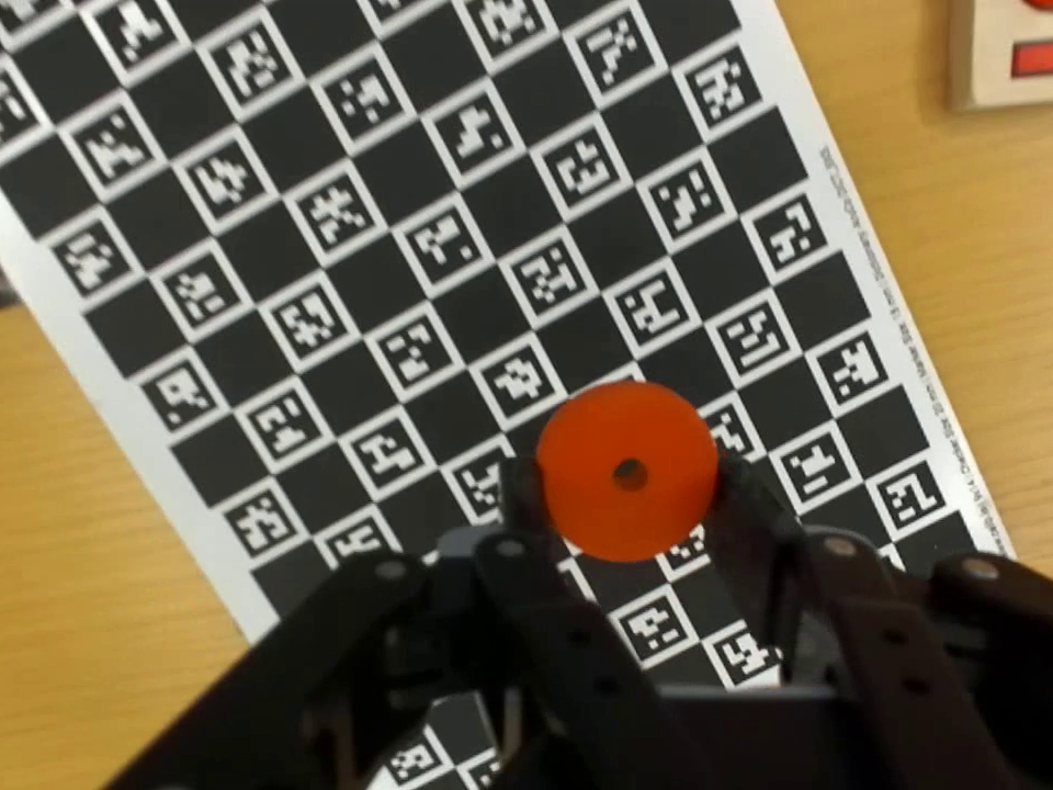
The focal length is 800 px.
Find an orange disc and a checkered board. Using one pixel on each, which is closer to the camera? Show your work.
Orange disc: pixel (626, 451), depth ≈ 16.2 cm
Checkered board: pixel (363, 221), depth ≈ 20.5 cm
Depths: 16.2 < 20.5
Closer: orange disc
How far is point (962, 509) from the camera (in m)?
0.223
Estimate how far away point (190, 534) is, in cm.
22.0
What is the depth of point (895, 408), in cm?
21.7
